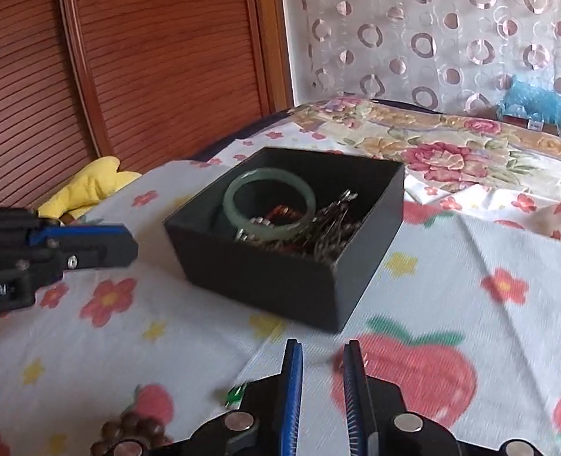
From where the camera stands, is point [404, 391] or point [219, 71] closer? The nearer one is point [404, 391].
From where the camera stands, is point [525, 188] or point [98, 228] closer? The nearer one is point [98, 228].
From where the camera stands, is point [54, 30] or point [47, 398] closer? The nearer one is point [47, 398].
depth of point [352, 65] Roughly 202.8 cm from the viewpoint.
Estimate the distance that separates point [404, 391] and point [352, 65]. Around 218.5 cm, point to point.
